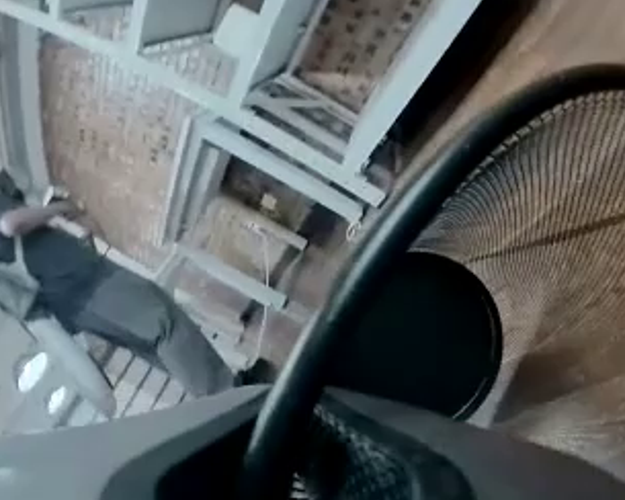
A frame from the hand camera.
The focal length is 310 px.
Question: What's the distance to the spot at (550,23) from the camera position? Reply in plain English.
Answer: Around 0.47 m.

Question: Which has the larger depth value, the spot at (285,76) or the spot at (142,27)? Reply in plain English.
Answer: The spot at (285,76) is more distant.

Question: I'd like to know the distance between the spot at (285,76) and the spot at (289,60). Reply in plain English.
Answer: Straight line: 0.07 m.

